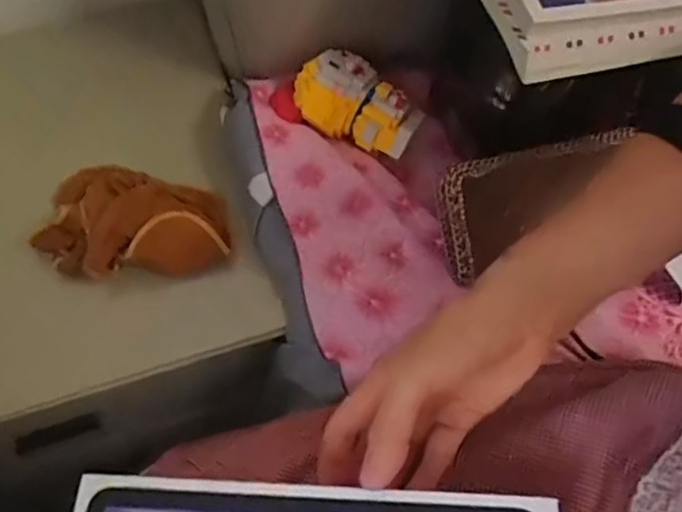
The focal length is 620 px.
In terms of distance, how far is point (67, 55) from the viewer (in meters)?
0.653

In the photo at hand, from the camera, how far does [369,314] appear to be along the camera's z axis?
47.6 cm

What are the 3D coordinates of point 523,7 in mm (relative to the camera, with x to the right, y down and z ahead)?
(107, -145, 363)

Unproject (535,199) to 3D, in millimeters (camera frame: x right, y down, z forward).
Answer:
(153, -44, 488)

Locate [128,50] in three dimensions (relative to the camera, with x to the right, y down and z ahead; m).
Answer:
(-0.220, -0.212, 0.642)

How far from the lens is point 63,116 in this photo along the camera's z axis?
27.50 inches

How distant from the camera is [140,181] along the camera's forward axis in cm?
51.9

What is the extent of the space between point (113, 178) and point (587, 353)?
1.355 ft

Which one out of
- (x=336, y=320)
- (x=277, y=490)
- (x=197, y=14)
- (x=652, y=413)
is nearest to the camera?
(x=277, y=490)

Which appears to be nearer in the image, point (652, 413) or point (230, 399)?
point (652, 413)

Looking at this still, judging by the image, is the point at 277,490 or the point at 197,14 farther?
the point at 197,14

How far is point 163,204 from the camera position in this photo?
51.7cm

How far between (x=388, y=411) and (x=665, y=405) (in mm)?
182

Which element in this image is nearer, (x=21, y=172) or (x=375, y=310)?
(x=375, y=310)

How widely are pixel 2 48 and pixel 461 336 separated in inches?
23.29

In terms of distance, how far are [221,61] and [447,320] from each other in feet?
1.398

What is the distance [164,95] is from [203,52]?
80 millimetres

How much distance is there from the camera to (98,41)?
0.638m

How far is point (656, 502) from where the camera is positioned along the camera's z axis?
0.324m

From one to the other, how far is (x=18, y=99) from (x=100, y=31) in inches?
5.32

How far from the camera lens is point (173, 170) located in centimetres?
73.5

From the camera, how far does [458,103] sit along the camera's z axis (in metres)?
0.549

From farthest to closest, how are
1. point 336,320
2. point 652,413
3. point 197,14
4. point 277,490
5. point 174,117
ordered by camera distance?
point 174,117
point 197,14
point 336,320
point 652,413
point 277,490
